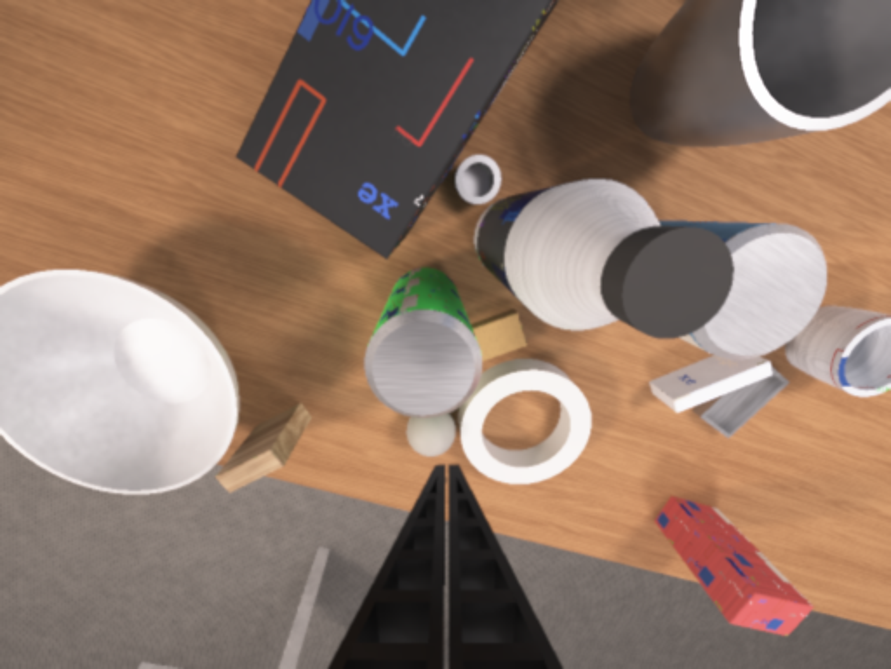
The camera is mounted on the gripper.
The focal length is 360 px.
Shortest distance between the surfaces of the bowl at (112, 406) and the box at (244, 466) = 0.5 centimeters
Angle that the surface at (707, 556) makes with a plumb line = 0 degrees
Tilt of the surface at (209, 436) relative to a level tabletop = 51 degrees
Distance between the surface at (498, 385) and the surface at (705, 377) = 17.1 centimeters
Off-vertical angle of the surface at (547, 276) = 26 degrees
